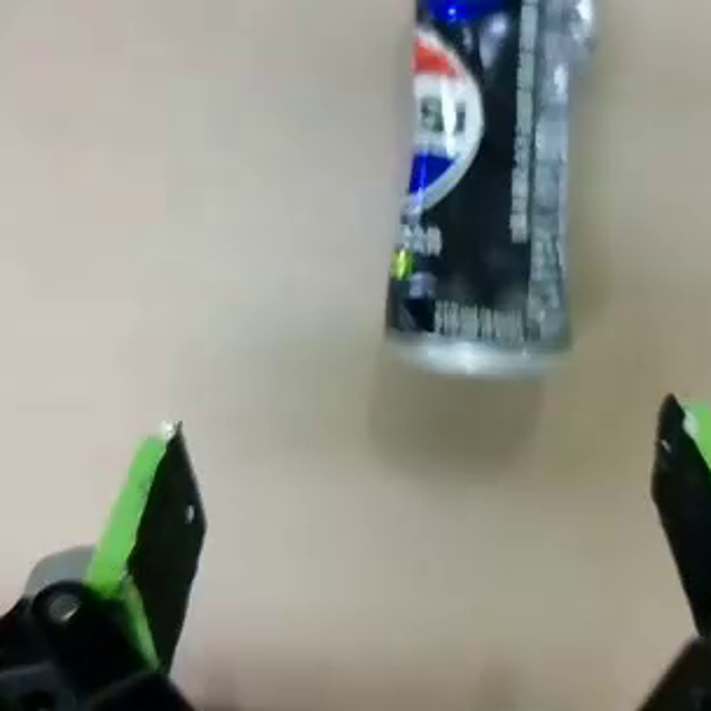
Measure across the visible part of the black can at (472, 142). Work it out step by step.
True size ≈ 4.1 cm
Opposite edges: (411, 138), (569, 150)
Size in the image = √((569 − 411)² + (150 − 138)²) = 158 px
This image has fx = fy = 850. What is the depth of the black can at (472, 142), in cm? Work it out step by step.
Depth = focal length × true size ÷ size in the image = 850 × 4.1 ÷ 158 = 22.1 cm
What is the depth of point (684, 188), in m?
0.248
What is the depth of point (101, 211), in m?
0.267
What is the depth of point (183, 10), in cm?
26.2
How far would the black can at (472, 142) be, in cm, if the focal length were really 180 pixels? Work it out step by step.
Depth = focal length × true size ÷ size in the image = 180 × 4.1 ÷ 158 = 4.7 cm
